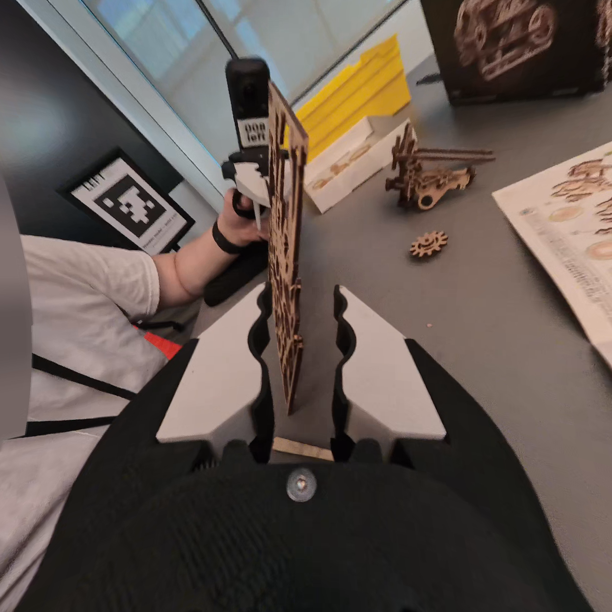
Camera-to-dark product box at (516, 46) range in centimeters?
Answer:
24.4 cm
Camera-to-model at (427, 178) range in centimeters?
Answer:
24.2 cm
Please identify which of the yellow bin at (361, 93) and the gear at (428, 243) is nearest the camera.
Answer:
the gear
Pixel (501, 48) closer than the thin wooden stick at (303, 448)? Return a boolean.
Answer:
false
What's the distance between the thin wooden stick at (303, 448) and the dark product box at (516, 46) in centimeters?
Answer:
40.5 cm
